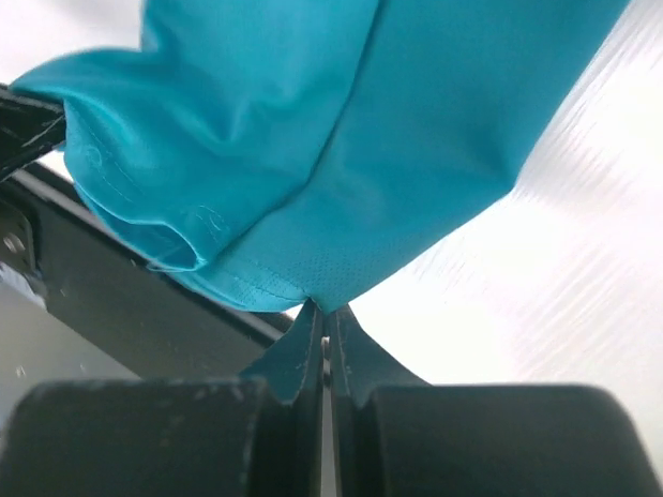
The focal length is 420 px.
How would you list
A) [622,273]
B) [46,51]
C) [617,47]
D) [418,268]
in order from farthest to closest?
[46,51] → [418,268] → [622,273] → [617,47]

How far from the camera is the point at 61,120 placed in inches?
6.64

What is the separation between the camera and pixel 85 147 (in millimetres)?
173

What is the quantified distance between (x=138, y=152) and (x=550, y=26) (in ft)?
0.56

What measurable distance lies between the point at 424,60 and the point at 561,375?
6.75 inches

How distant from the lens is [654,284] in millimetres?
180

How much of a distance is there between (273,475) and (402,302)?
0.658ft

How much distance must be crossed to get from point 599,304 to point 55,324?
1.505 feet

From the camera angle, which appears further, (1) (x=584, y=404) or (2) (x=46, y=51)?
(2) (x=46, y=51)

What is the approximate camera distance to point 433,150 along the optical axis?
0.18 meters

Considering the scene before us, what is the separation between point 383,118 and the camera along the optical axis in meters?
0.19

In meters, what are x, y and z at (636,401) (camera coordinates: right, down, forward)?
(0.153, 0.076, 0.206)

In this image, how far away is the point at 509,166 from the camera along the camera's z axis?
0.18 metres

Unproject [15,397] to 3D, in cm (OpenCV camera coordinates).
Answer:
(-41.9, 19.8, 54.2)

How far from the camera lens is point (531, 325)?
0.21 meters

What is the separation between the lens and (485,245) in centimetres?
20.3

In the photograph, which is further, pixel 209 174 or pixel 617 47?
pixel 209 174
